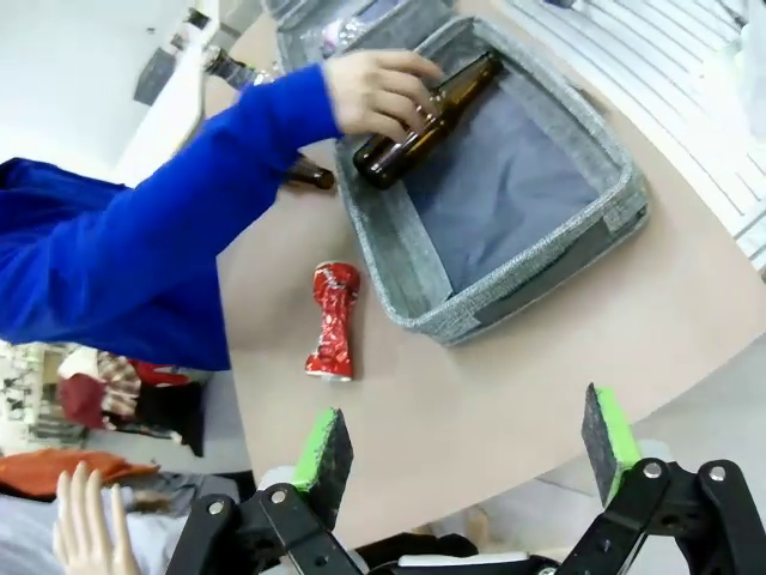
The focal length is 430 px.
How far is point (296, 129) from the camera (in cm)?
35.8
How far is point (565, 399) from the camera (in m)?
0.318
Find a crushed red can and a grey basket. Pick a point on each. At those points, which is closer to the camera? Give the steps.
Crushed red can: at (336, 278), depth ≈ 46.2 cm
Grey basket: at (530, 192), depth ≈ 37.2 cm
Depths: 37.2 < 46.2
Closer: grey basket
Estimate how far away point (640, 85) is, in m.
0.444
